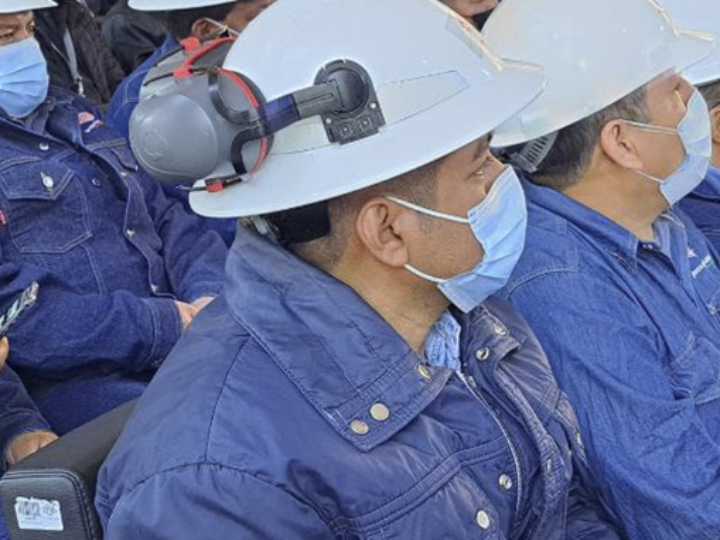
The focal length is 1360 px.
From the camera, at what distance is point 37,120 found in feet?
9.81

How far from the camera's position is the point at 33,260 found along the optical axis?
2843 millimetres

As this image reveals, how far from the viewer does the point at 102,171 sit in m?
3.05

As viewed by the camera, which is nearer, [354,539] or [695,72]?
[354,539]

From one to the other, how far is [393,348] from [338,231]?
167 millimetres

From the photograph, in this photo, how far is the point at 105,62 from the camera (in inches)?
220

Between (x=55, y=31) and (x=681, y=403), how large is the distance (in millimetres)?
3852

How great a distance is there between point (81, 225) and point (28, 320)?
0.32m

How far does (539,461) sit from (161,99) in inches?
26.1

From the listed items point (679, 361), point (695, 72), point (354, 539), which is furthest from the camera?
point (695, 72)

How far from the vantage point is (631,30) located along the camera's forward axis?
7.45ft

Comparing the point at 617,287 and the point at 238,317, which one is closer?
the point at 238,317

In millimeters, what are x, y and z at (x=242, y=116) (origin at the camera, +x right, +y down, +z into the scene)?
(-133, -174, 1533)

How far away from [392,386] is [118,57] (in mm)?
4654

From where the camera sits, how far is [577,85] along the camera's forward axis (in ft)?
7.34

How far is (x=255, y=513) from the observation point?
1417 mm

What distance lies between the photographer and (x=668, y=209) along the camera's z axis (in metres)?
2.39

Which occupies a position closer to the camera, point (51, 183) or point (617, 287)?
point (617, 287)

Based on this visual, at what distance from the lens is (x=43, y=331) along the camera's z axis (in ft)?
8.82

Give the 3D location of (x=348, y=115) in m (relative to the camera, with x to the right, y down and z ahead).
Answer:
(-0.01, -0.18, 1.59)

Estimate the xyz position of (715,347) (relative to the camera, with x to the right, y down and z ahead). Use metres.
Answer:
(0.57, 0.12, 2.17)

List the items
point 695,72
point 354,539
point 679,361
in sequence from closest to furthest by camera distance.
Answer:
point 354,539
point 679,361
point 695,72

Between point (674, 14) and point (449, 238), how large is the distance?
1.42 metres
